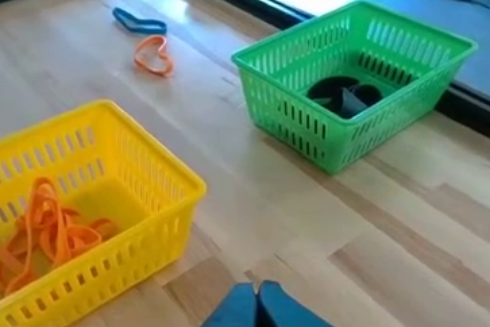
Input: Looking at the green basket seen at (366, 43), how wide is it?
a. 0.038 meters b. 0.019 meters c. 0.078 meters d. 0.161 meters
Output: d
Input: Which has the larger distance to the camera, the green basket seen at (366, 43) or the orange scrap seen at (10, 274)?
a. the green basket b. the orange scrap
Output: a
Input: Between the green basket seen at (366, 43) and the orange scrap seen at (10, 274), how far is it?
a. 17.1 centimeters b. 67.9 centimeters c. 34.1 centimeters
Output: c
